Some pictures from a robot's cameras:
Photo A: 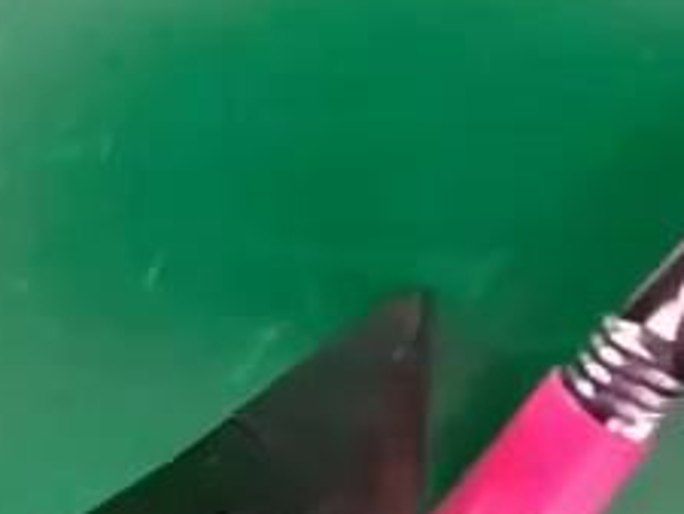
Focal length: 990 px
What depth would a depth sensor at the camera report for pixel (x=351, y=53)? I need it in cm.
I'd estimate 10.2 cm.
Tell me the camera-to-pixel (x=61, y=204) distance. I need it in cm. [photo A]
Around 11.5 cm.
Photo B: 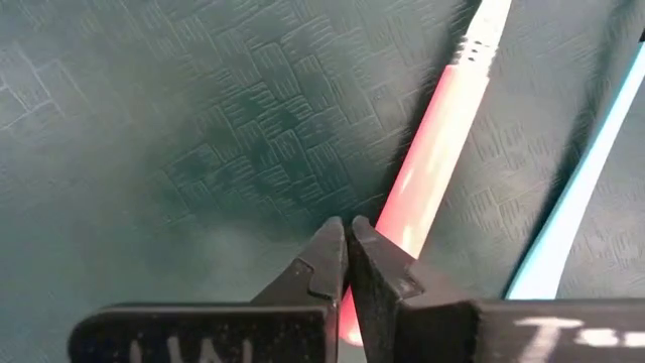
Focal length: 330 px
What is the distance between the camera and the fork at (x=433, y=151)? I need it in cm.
Around 10.4 cm.
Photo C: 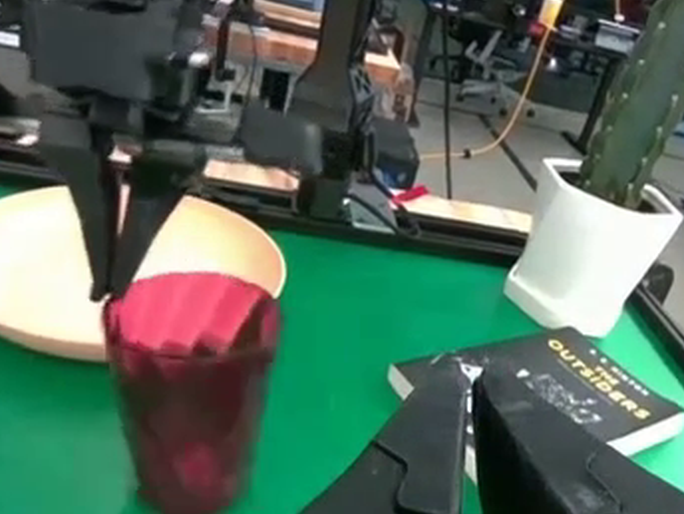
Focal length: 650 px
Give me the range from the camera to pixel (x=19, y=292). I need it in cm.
Looks like 50.5 cm.
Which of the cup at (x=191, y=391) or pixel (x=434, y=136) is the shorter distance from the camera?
the cup at (x=191, y=391)
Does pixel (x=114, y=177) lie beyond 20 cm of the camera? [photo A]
no
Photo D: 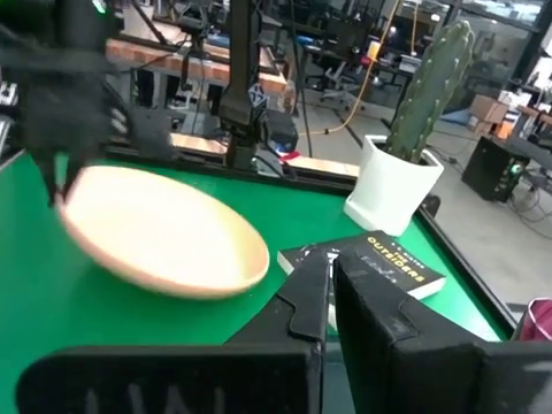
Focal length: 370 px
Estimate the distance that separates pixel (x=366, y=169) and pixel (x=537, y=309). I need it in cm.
Around 33.1 cm.
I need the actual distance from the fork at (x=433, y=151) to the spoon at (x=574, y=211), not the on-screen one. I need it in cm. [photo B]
My estimate is 5.7 cm.
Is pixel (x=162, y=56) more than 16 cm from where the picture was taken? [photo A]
no
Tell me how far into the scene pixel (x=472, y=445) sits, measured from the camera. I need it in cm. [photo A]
11.4 cm.
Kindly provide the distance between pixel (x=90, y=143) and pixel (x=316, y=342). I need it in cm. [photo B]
Estimated: 10.2 cm.
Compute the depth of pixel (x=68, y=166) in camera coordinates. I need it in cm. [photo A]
Around 11.3 cm.
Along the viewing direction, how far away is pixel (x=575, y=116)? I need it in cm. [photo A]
It's 10.0 cm away.
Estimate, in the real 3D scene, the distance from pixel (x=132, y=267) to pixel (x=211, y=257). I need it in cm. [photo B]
About 2.7 cm.
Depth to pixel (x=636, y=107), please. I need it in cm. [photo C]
Roughly 53.2 cm from the viewpoint.
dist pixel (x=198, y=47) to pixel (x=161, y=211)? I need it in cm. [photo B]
Roughly 5.4 cm.
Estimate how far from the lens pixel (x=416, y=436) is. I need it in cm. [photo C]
It's 7.6 cm away.
